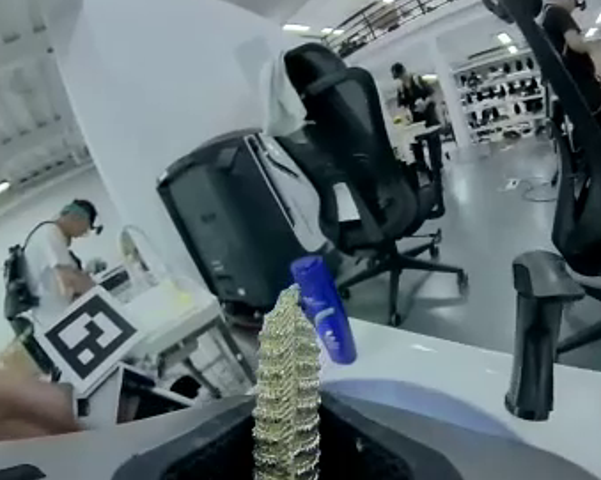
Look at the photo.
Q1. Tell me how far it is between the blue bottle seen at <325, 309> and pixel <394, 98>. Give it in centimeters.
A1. approximately 467cm

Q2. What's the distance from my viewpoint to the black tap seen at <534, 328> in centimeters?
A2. approximately 17cm

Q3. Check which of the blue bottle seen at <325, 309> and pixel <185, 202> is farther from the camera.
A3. pixel <185, 202>

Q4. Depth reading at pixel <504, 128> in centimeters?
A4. approximately 388cm

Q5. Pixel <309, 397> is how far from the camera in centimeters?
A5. approximately 7cm

